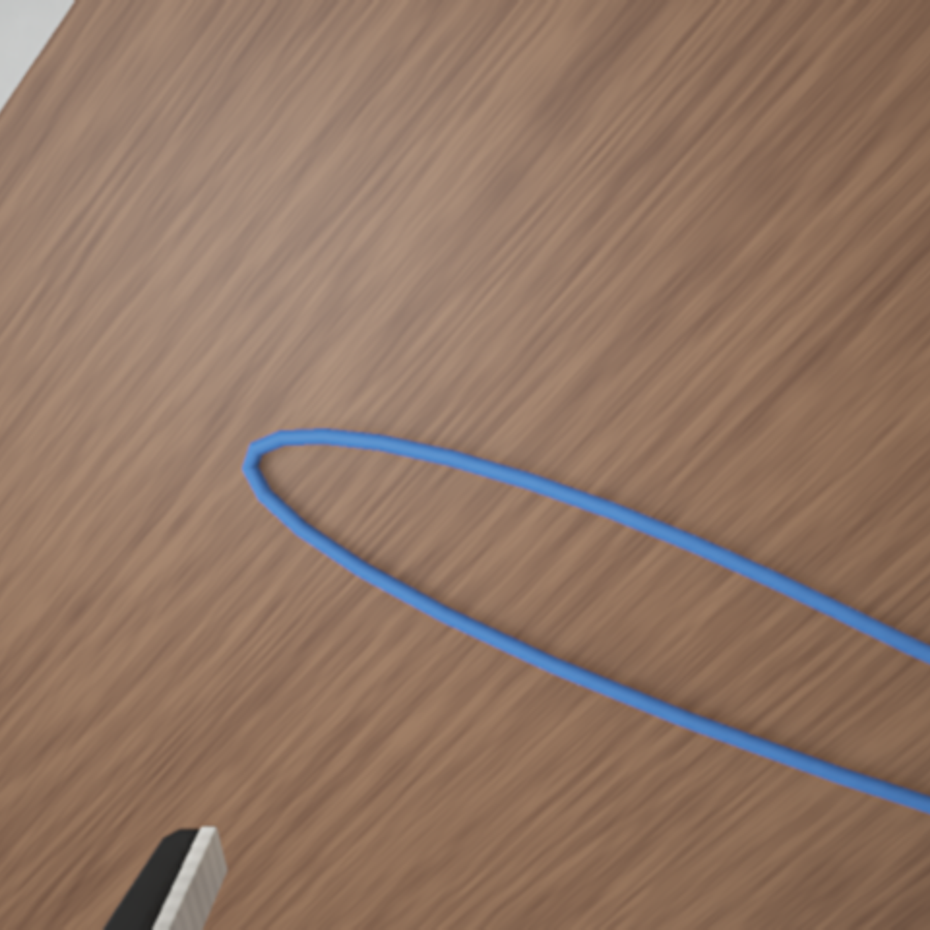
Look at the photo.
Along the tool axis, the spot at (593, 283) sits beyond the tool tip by 150 millimetres.
